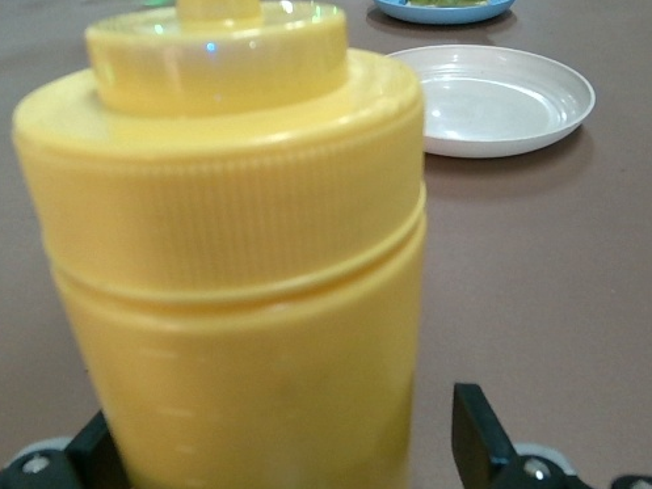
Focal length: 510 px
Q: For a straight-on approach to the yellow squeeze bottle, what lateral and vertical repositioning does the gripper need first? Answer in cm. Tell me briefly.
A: Correction is 0.9 cm left and 7.4 cm up.
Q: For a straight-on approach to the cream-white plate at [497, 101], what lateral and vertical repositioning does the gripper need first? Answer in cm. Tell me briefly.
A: Correction is 14.8 cm right and 12.0 cm up.
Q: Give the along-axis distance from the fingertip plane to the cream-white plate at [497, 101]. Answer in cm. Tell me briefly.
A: 28.7 cm from the fingertips.
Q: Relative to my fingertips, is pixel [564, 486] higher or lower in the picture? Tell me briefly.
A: In the picture, pixel [564, 486] appears lower than the fingertips.
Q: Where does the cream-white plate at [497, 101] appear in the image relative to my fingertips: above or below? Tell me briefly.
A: The cream-white plate at [497, 101] appears above the fingertips in the image.
